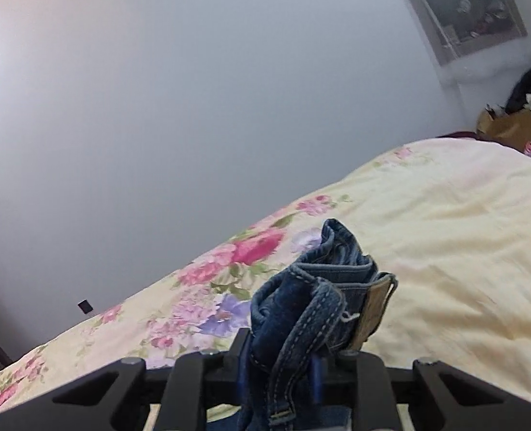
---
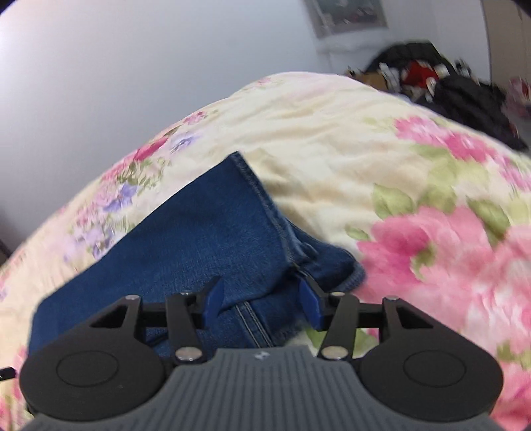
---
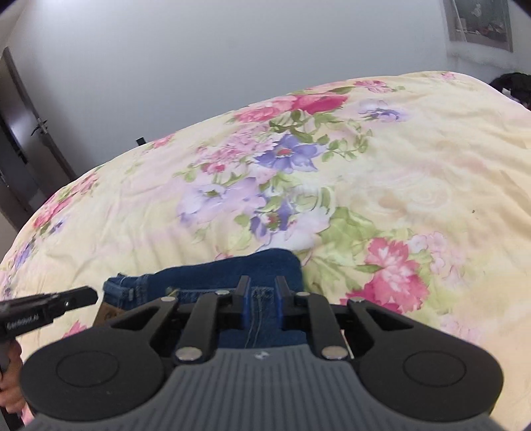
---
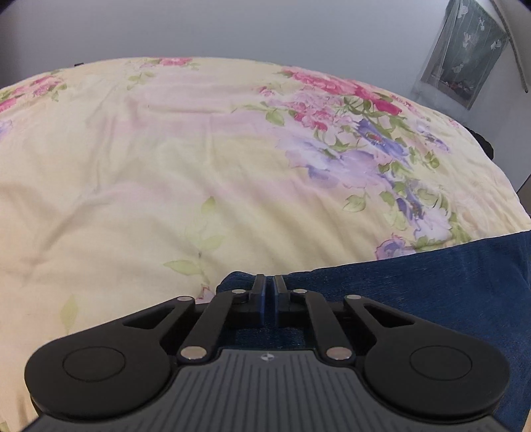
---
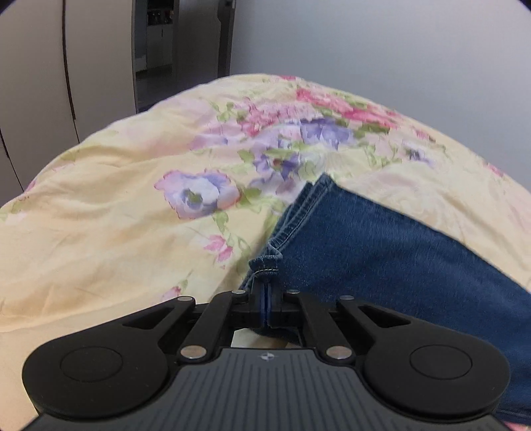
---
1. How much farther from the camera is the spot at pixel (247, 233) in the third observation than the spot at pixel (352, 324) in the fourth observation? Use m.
0.20
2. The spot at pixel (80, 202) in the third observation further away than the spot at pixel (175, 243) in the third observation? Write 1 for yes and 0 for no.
1
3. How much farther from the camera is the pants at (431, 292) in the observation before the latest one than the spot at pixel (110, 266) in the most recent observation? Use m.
0.03
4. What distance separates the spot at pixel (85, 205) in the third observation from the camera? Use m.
0.53
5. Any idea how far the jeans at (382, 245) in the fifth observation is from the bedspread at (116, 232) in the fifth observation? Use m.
0.23
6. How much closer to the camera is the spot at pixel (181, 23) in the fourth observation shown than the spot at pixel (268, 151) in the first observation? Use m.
0.76
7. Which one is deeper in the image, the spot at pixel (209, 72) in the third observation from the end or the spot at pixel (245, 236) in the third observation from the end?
spot at pixel (209, 72) in the third observation from the end
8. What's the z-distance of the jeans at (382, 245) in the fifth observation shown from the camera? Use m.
0.20
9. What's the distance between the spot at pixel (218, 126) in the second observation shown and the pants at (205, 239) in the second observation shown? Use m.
0.33
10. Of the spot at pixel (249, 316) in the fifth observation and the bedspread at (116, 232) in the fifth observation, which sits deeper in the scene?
bedspread at (116, 232) in the fifth observation
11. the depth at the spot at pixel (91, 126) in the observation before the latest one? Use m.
0.23
